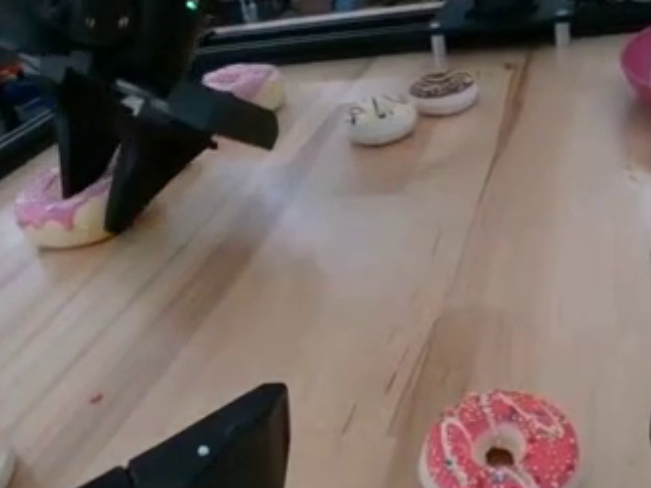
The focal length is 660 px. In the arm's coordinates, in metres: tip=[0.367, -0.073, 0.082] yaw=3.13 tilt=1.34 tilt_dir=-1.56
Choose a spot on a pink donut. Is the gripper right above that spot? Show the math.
Pink donut: at (65, 214)
Spot straight below the gripper: below the picture
Gap right in the picture: about -0.218 m
Gap up in the picture: about 0.256 m
Picture right, in the arm's axes = (cos(yaw), sin(yaw)) = (cos(3.13), sin(3.13)) = (-1.000, 0.012)
Picture up, in the arm's axes = (-sin(yaw), cos(yaw)) = (-0.012, -1.000)
Move = gap right * picture right + gap up * picture up = -0.218 * (-1.000, 0.012) + 0.256 * (-0.012, -1.000) = (0.215, -0.259) m
Target = tip + move = (0.367, -0.073) + (0.215, -0.259) = (0.582, -0.332) m
Length of the move = sqrt(0.215^2 + (-0.259)^2) = 0.337 m
Lined up (within 0.02 m)? 0.337 >= 0.02, so no
